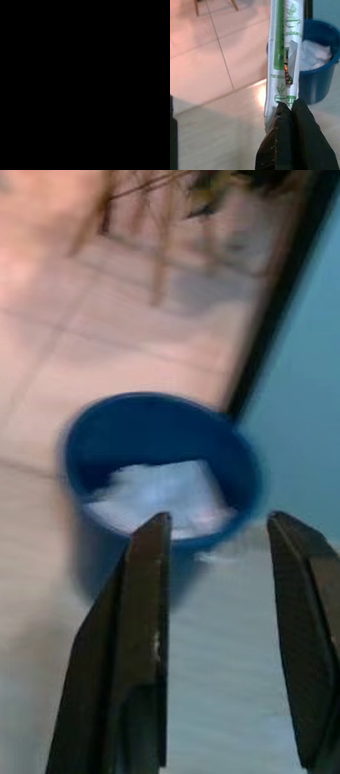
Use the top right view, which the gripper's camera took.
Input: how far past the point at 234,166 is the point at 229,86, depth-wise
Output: 0.273 m
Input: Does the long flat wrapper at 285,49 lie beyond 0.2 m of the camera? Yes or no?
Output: no
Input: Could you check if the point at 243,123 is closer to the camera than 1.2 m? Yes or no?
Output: yes
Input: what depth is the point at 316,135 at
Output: 0.068 m
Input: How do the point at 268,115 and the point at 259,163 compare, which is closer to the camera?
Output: the point at 259,163
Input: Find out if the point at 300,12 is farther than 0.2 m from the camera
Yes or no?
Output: no
